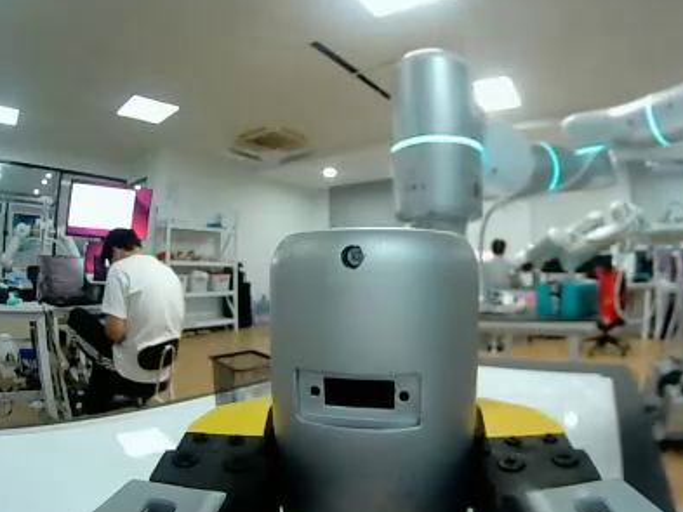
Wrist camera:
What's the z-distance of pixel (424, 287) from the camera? 0.075 metres
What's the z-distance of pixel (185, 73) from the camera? 2.799 metres
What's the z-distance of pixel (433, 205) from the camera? 0.341 metres
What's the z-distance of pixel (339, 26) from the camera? 2.222 metres
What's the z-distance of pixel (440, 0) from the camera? 1.857 metres
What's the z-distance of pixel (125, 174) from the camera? 5.154 metres
